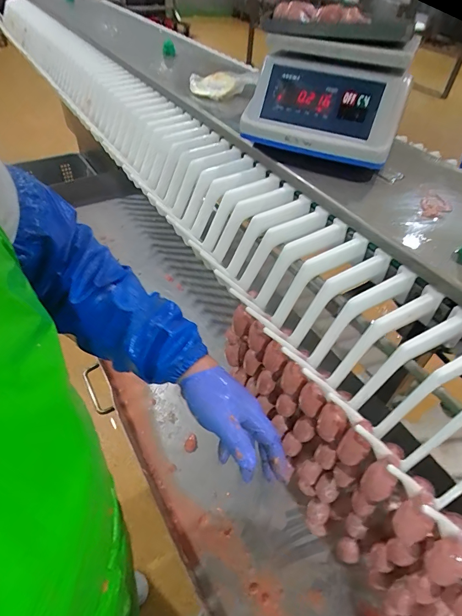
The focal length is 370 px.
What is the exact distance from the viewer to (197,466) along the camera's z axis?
66.5cm

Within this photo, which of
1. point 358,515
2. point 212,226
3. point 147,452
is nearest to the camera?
point 358,515

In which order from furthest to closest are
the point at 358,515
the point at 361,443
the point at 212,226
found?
the point at 212,226, the point at 358,515, the point at 361,443

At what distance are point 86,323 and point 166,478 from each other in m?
0.374

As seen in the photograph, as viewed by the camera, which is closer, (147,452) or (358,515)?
(358,515)

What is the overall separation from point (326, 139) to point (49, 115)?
183.8cm

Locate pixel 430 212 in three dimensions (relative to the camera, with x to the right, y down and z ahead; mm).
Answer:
(266, -128, 490)

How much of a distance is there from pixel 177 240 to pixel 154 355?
29.22 inches

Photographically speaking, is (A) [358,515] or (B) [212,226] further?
(B) [212,226]

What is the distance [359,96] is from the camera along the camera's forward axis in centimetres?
50.9

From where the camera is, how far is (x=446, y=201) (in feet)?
1.649

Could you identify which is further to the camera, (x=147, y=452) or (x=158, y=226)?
(x=158, y=226)

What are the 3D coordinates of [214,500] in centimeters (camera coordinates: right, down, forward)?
(-2.8, 33.0, 63.3)

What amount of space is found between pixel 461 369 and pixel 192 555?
0.469m

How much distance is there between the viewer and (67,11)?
147.2 centimetres

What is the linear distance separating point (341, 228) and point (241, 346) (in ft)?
0.756

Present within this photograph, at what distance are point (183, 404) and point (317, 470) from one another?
321 millimetres

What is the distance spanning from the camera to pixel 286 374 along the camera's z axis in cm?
46.1

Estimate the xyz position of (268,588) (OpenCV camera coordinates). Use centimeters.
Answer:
(5.5, 40.7, 53.4)

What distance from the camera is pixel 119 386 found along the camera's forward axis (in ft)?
2.546

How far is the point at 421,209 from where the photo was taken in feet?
1.616

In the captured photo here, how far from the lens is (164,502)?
2.037ft

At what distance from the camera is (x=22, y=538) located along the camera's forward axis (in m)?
0.226
